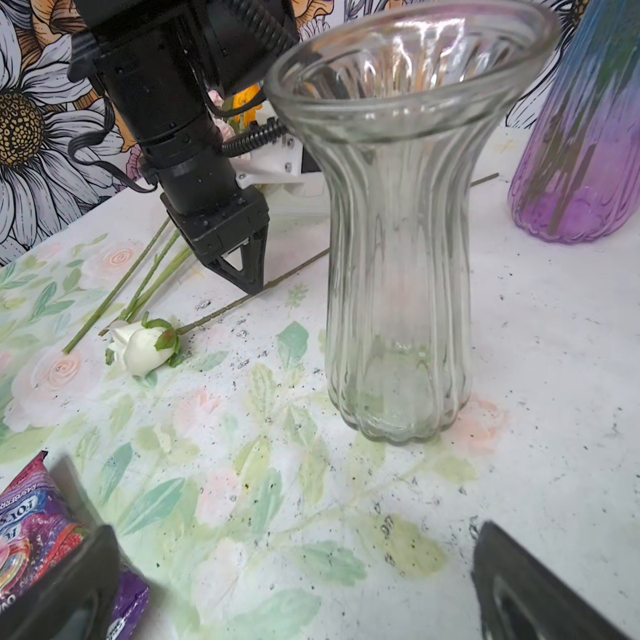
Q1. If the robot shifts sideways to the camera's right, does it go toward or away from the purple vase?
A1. toward

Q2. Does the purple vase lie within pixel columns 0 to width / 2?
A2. no

